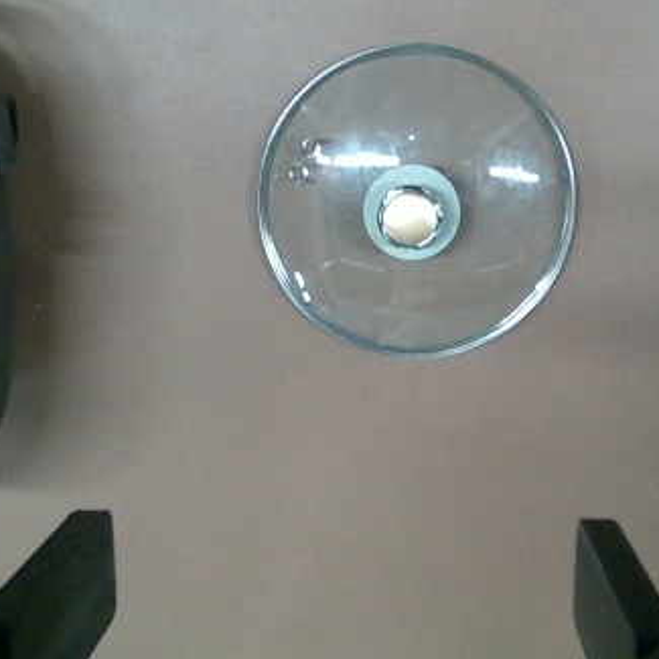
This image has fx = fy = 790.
(1) Is the lid located at (x=418, y=179) positioned to the left or right of the gripper in this frame? Reply in plain English.
Solution: I'd say right.
(2) Looking at this wrist-camera photo, should the end effector go up or down to be pointed right at the lid located at (x=418, y=179)? Reply in plain English.
Solution: Should be up.
